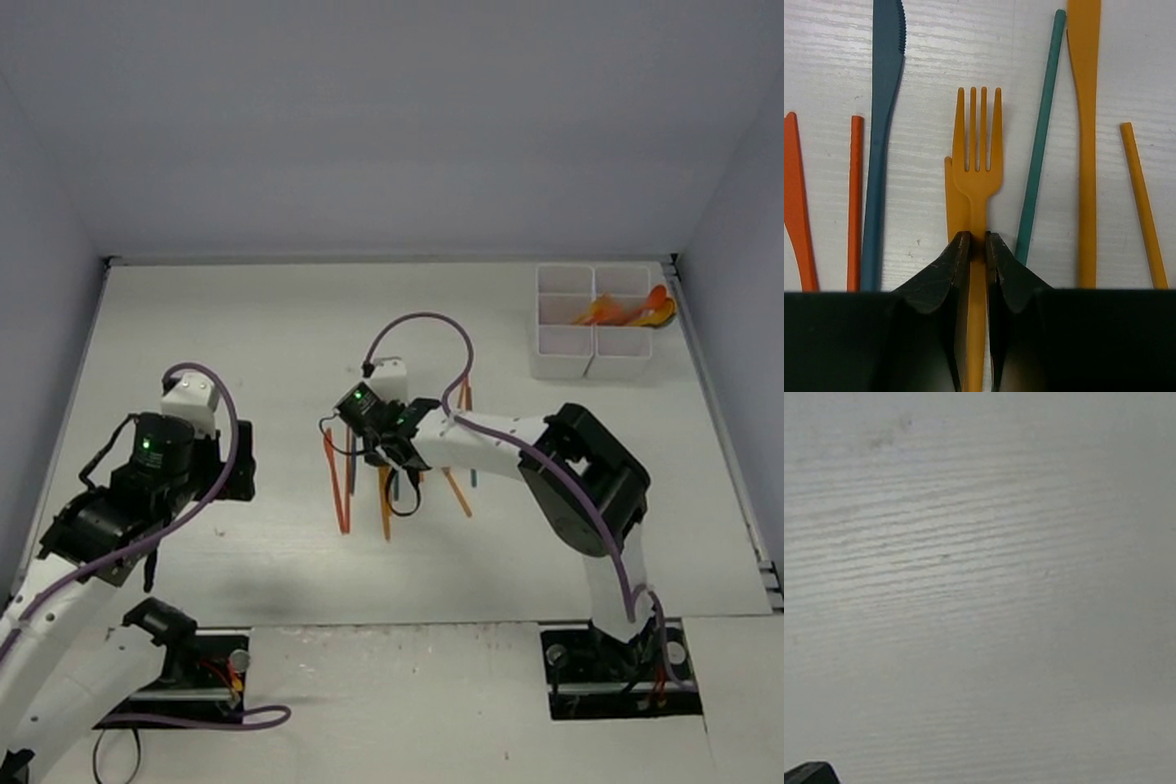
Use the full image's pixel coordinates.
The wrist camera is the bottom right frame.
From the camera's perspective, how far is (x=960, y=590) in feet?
1.059

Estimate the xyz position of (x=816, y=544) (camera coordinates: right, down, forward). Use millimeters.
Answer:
(-70, -18, 331)

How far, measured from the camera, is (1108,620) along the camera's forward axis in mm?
316

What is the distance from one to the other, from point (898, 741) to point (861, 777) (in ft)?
0.071

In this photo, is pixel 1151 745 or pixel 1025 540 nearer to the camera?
pixel 1151 745

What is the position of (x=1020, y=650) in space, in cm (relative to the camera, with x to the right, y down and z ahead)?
(1.7, 2.7, 31.6)

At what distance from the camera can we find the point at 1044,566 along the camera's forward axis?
0.323m

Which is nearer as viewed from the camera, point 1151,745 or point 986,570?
point 1151,745

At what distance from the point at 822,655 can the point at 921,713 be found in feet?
0.161

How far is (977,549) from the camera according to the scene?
326 millimetres

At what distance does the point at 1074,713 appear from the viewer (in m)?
0.308

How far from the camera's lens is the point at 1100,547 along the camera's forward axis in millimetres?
323

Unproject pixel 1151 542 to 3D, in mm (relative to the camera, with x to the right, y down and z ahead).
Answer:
(75, -20, 322)

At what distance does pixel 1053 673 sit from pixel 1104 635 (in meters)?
0.027

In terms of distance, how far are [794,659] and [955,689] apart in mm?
70

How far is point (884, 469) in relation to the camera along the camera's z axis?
1.104 ft

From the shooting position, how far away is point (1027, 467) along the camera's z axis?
333 mm

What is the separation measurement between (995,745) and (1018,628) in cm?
5.2

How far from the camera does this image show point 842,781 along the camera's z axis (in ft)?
1.013

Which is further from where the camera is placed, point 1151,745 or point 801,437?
point 801,437
